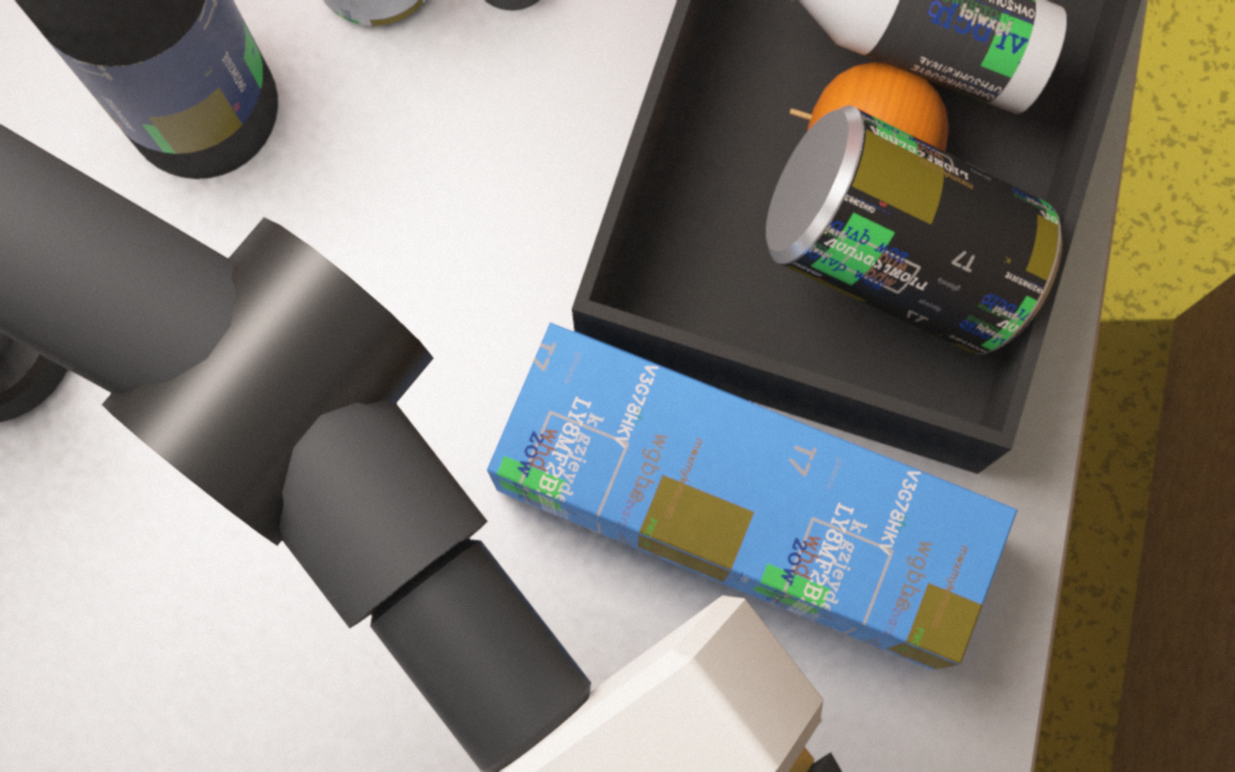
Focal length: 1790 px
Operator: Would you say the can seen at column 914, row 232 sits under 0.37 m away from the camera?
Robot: no
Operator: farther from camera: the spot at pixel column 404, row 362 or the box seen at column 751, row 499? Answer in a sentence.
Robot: In terms of distance to the camera, between the spot at pixel column 404, row 362 and the box seen at column 751, row 499 the larger belongs to the box seen at column 751, row 499.
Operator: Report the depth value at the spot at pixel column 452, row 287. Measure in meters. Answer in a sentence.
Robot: Looking through the camera, the spot at pixel column 452, row 287 is about 0.86 m away.
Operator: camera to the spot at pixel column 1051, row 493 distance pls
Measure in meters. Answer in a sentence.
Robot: The spot at pixel column 1051, row 493 has a depth from the camera of 0.84 m.
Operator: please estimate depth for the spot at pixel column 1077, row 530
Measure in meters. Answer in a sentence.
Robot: Along the camera's viewing axis, the spot at pixel column 1077, row 530 is 1.78 m out.
